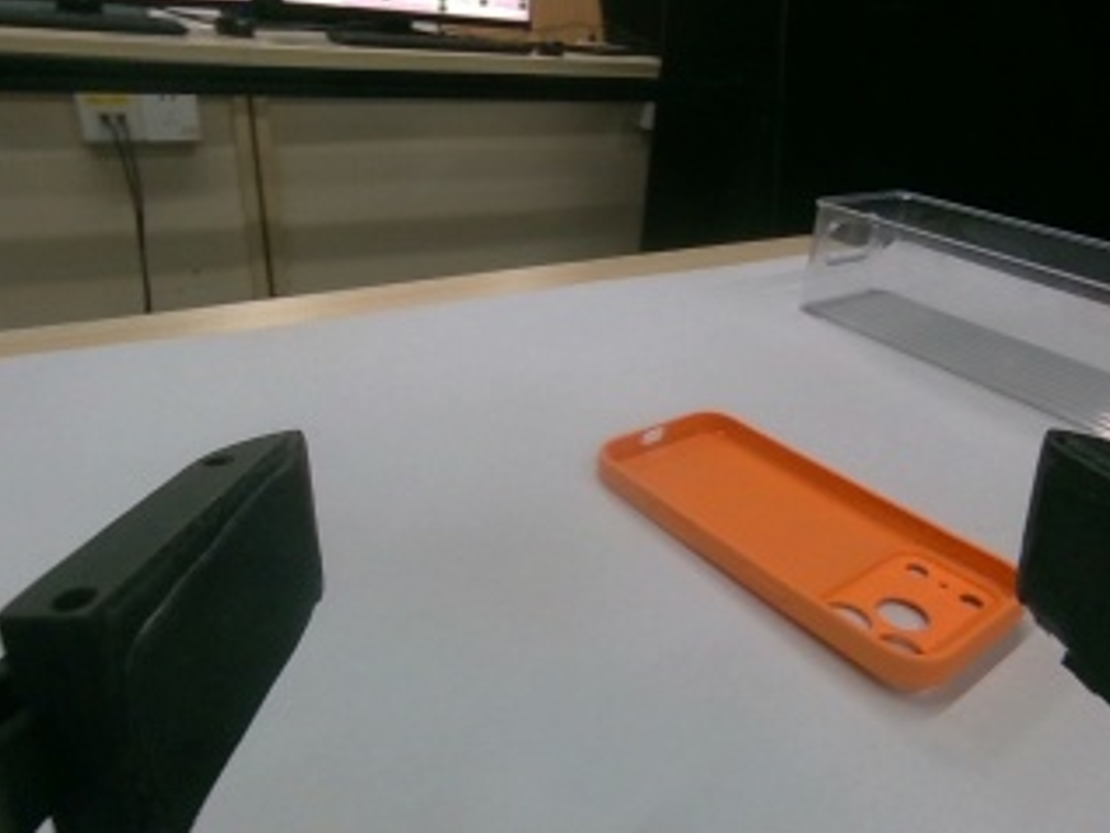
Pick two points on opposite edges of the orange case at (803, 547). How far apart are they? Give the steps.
Physical size ≈ 15.4 cm
Opposite edges: (606, 445), (985, 642)
Size in pixels = √((985 − 606)² + (642 − 445)²) = 427 px
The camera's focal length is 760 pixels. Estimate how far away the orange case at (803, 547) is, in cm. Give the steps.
Distance from the camera = focal length × physical size ÷ size in pixels = 760 × 15.4 ÷ 427 = 27.4 cm
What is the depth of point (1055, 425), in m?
0.39
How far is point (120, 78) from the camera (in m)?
0.91
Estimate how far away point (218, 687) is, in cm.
7.0
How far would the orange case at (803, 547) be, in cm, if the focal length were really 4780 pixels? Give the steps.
Distance from the camera = focal length × physical size ÷ size in pixels = 4780 × 15.4 ÷ 427 = 172.4 cm
